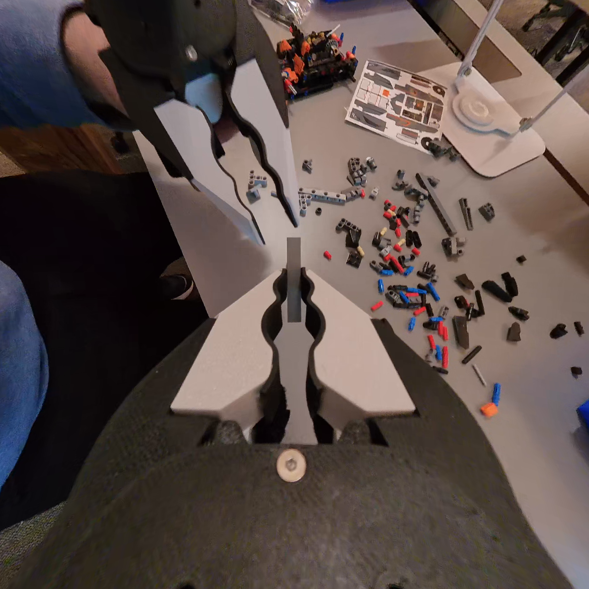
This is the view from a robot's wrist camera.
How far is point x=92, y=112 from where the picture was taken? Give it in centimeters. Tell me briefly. In this image, the depth of point x=92, y=112 is roughly 21.1 cm.
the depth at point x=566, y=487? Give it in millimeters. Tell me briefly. Point x=566, y=487 is at a depth of 251 mm.
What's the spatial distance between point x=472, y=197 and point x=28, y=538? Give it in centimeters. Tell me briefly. The straight-line distance between point x=472, y=197 and point x=28, y=538 is 140.4 cm.
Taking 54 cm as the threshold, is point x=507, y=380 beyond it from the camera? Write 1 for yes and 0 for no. 0
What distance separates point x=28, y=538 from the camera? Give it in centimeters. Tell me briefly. In camera coordinates, point x=28, y=538 has a depth of 72.9 cm.
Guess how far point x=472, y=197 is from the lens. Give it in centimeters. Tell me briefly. From the lens, point x=472, y=197 is about 35.9 cm away.
